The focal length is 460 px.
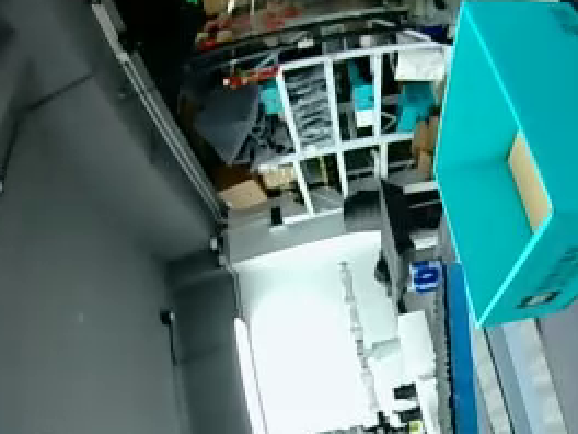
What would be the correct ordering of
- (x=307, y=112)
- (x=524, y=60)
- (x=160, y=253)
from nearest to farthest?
(x=524, y=60) → (x=307, y=112) → (x=160, y=253)

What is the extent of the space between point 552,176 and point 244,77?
3.176 meters

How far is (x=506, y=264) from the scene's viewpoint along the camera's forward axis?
2.190 ft

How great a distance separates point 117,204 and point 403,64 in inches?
112.69

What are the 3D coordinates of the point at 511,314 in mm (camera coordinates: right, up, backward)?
(312, -133, -584)

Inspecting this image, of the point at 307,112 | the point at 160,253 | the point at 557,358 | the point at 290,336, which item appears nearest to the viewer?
the point at 557,358

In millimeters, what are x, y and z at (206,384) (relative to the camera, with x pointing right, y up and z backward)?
(-962, -1686, -4729)

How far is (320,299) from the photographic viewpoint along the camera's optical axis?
4672 millimetres

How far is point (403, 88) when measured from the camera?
12.852ft

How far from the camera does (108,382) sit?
3.683 meters

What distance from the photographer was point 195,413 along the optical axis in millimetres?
4667

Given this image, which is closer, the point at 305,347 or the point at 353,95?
the point at 353,95

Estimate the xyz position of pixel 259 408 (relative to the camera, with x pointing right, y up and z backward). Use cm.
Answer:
(-38.3, -189.9, -448.8)

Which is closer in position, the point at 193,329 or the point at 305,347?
the point at 305,347

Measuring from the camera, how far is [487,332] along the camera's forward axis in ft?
3.709

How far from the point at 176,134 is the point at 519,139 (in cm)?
408.4

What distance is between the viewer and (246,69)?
338.2cm

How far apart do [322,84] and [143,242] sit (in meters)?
2.631

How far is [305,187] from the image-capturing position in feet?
15.651

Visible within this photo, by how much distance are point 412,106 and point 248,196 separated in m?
2.054

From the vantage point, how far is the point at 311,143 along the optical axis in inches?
163.97

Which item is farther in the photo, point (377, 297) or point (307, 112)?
point (377, 297)

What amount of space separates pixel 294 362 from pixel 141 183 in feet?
7.742
